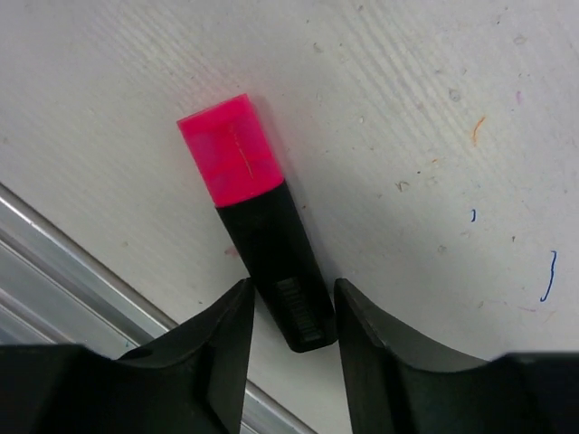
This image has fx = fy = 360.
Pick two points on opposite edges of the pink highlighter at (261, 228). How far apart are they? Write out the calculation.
Physical size ≈ 2.5 cm
Endpoints: (233, 241), (297, 213)
Size in the image = √((297 - 233)² + (241 - 213)²) = 70 px
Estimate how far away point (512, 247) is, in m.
0.141
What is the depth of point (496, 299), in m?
0.150
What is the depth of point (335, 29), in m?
0.116
